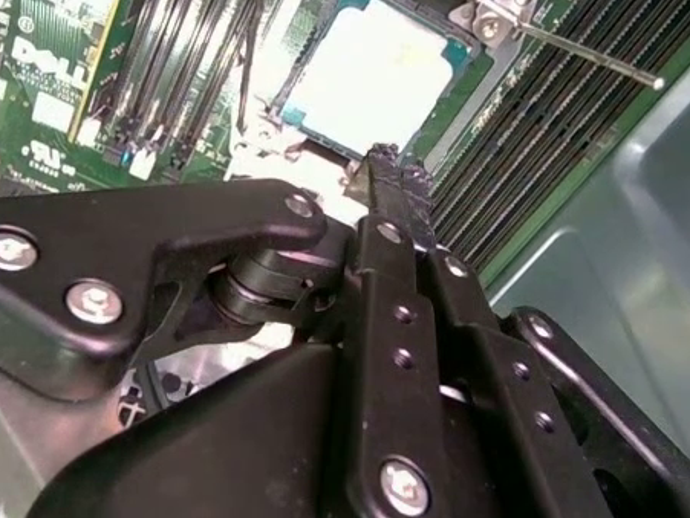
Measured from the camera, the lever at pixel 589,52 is 0.153 m away.
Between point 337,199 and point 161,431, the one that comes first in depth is point 161,431.
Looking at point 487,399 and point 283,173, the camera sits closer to point 487,399.
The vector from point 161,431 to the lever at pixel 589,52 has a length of 0.140 m.
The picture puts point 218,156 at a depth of 0.227 m.
